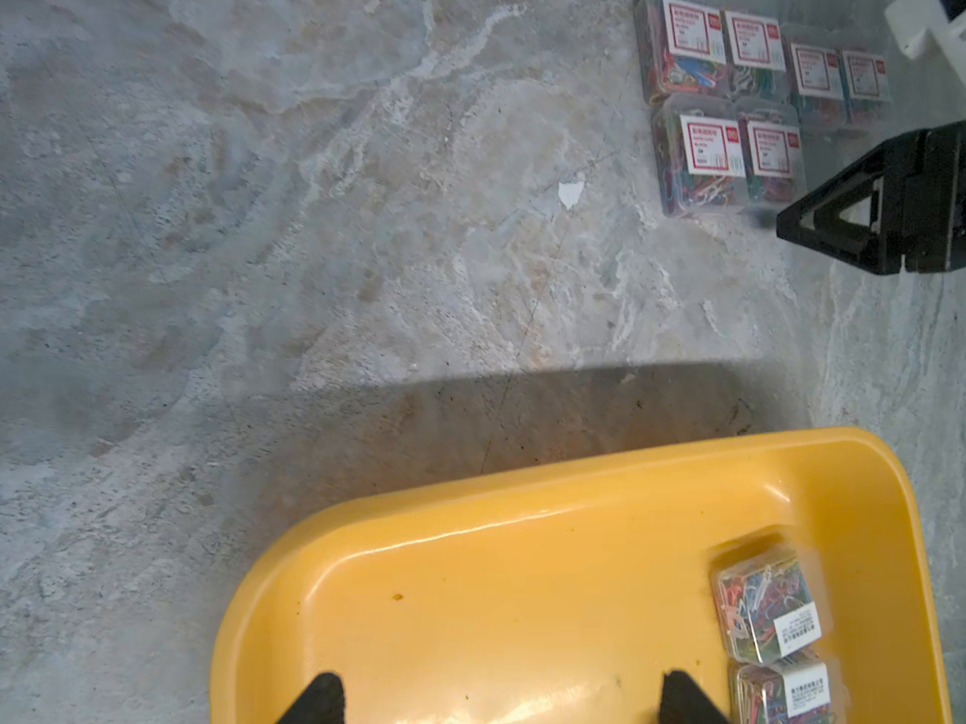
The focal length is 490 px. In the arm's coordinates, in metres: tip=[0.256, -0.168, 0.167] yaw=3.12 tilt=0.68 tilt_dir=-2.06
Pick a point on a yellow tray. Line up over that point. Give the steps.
Yellow tray: at (502, 605)
Going straight down, the gripper lands at: (392, 565)
Error right in the image: about 0.056 m
Error up in the image: about -0.023 m
Image right, in the arm's axes = (cos(yaw), sin(yaw)) = (cos(3.12), sin(3.12)) = (-1.000, 0.022)
Image up, in the arm's axes = (-sin(yaw), cos(yaw)) = (-0.022, -1.000)
Move = error right * image right + error up * image up = 0.056 * (-1.000, 0.022) + (-0.023) * (-0.022, -1.000) = (-0.055, 0.024) m
Goal = tip + move = (0.256, -0.168) + (-0.055, 0.024) = (0.201, -0.144) m
Length of the move = sqrt((-0.055)^2 + 0.024^2) = 0.060 m
Lined up already (within 0.02 m)? 0.060 >= 0.02, so no
